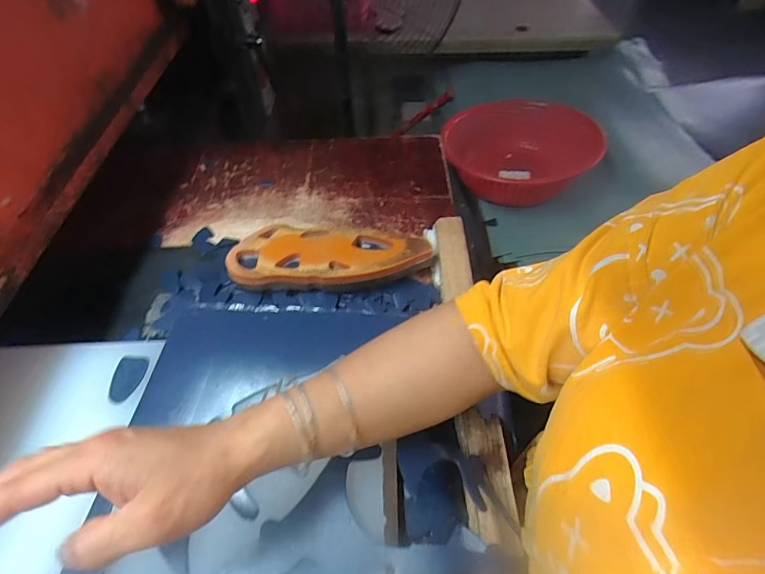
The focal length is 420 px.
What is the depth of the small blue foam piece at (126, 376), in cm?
38.7
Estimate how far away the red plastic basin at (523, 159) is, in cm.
101.0
